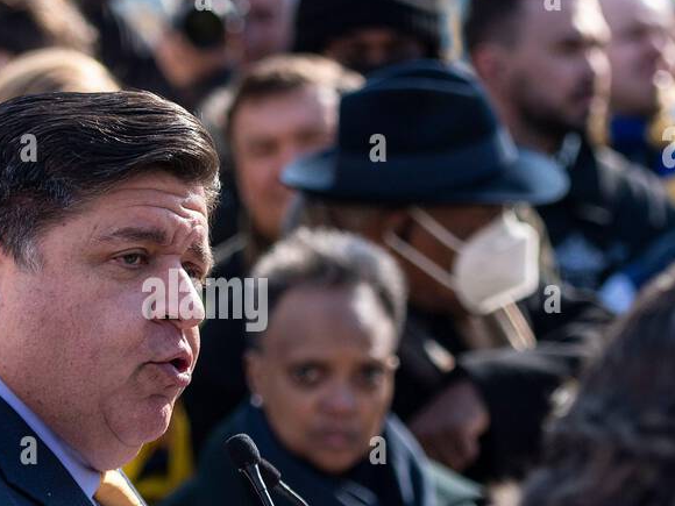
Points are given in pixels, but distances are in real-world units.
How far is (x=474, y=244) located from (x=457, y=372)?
1.24 feet

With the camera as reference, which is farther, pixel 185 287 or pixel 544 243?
pixel 544 243

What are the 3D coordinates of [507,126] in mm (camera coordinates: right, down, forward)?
(541, -403, 6269)

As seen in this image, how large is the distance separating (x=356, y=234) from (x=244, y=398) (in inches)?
20.1

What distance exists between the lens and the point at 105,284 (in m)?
2.74

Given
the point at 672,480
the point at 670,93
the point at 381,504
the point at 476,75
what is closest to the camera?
the point at 672,480

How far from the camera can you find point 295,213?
199 inches

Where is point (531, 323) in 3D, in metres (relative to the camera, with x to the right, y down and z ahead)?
(0.52, 0.19, 5.25)

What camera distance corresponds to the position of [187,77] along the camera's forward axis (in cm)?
704

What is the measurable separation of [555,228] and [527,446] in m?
1.52

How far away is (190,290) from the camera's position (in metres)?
2.80

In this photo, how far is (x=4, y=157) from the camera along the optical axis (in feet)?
9.04

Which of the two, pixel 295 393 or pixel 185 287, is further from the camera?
pixel 295 393

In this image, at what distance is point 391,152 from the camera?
5.03 metres

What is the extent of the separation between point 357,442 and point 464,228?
944 mm

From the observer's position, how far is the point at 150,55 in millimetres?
7945

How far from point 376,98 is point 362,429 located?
1054 mm

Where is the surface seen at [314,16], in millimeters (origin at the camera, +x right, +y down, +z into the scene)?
(-75, -763, 6336)

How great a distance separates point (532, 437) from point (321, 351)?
64cm

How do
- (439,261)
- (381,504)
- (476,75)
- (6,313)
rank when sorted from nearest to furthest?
(6,313)
(381,504)
(439,261)
(476,75)

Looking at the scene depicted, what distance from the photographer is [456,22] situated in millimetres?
11480

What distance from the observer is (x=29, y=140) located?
2.73 m

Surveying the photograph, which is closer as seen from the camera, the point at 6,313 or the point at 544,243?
the point at 6,313
